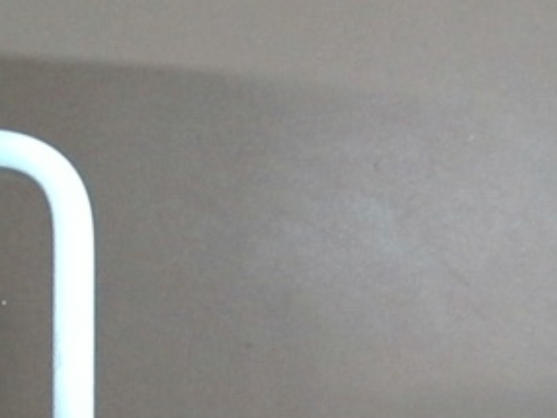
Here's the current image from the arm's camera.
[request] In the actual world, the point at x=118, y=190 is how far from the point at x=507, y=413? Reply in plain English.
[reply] Just about 19.3 centimetres.
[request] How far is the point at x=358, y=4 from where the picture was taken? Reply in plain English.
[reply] 34.0 centimetres or so.
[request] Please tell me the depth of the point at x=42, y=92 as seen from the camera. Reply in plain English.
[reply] Depth: 30.7 centimetres.
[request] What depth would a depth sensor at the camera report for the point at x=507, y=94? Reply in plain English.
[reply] Its depth is about 34.8 centimetres.
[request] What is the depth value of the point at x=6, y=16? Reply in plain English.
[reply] I'd estimate 30.8 centimetres.
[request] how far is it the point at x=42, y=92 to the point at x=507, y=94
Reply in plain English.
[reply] Roughly 20.3 centimetres in a straight line.
